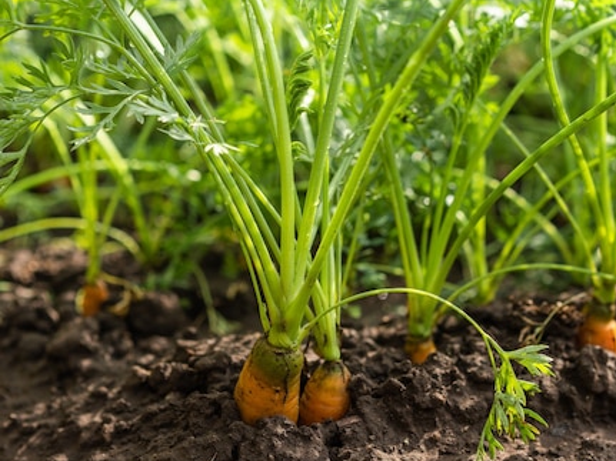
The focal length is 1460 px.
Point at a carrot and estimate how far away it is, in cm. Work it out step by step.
Pixel: (269, 383)
Endpoints: (253, 424), (280, 348)
Apparent size = √((280 - 253)² + (424 - 348)²) = 81 px
Actual size ≈ 4.2 cm
Distance from the camera = focal length × actual size / apparent size = 1460 × 4.2 / 81 = 75.7 cm
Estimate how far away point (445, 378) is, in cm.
80.2
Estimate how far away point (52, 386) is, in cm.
92.0
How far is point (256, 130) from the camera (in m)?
0.95
